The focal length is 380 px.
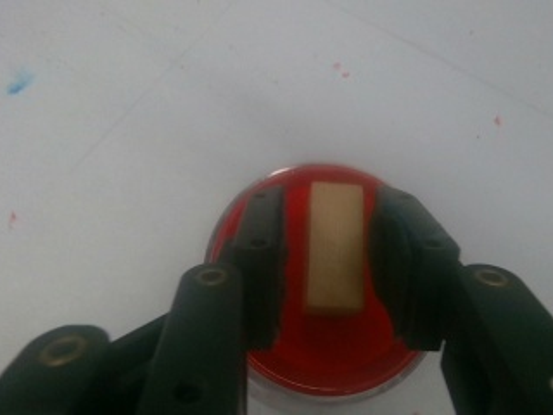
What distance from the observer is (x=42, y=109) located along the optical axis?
6.28 inches

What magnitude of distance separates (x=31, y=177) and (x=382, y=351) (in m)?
0.143

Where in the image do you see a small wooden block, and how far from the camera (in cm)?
[336,248], 9.3 cm

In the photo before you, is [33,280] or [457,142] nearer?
[33,280]

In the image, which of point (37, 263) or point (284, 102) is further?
point (284, 102)

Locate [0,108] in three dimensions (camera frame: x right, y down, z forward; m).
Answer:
(-0.113, -0.041, 0.160)

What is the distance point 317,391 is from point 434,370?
45 millimetres

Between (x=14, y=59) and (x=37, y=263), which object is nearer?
(x=37, y=263)

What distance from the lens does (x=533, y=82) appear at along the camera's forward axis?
167 mm

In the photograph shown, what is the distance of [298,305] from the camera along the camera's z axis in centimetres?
10.8

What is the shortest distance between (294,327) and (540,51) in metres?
0.177

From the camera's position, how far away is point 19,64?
0.549ft

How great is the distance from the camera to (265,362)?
0.364 feet

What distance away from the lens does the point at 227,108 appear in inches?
6.33

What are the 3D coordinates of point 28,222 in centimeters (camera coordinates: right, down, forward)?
(-9.1, 0.5, 14.3)

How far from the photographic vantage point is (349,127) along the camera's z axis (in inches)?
6.23

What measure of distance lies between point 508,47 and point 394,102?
0.069 meters

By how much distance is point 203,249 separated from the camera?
140mm
